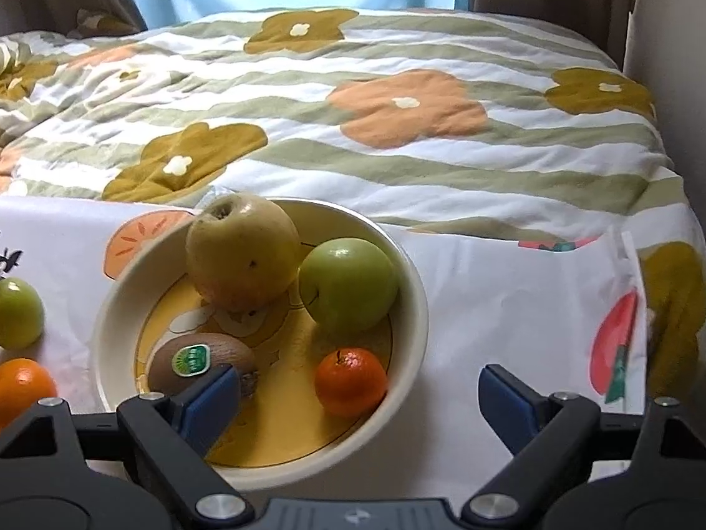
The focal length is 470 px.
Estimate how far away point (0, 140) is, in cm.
92.0
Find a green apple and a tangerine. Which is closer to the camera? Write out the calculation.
Green apple: pixel (347, 281), depth ≈ 24.8 cm
Tangerine: pixel (350, 380), depth ≈ 22.4 cm
Comparison: 22.4 < 24.8
Closer to the camera: tangerine
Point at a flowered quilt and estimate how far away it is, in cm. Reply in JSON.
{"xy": [441, 121], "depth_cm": 75.9}
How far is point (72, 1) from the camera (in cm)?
138.4
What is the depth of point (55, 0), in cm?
133.6
